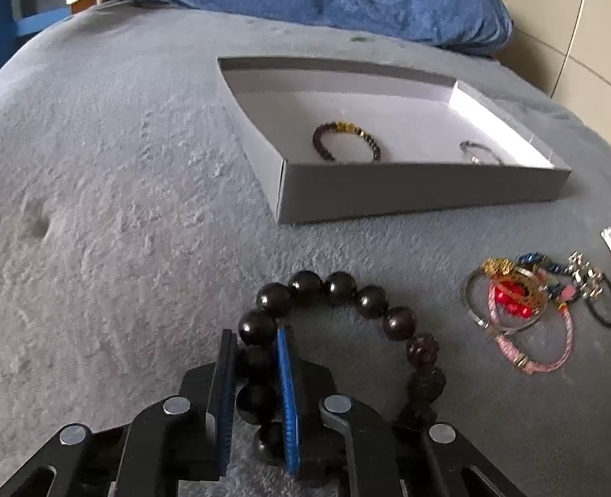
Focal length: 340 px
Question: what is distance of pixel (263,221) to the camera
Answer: roughly 6.9 inches

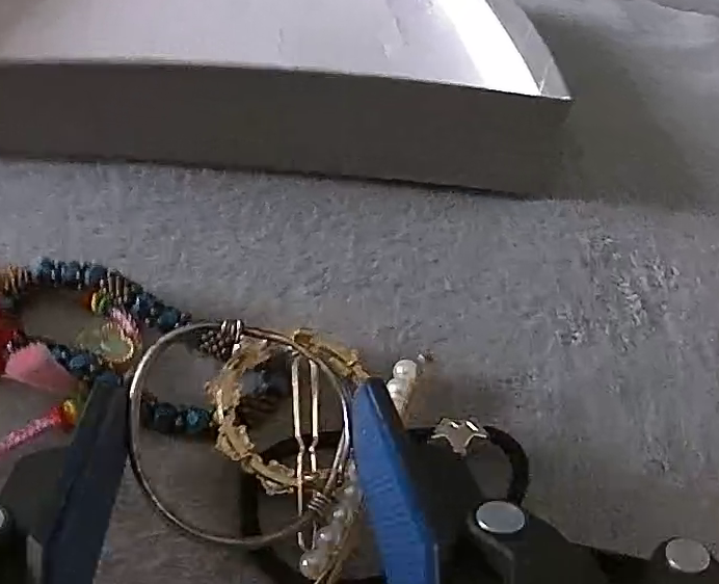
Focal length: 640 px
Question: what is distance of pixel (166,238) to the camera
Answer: roughly 6.7 inches

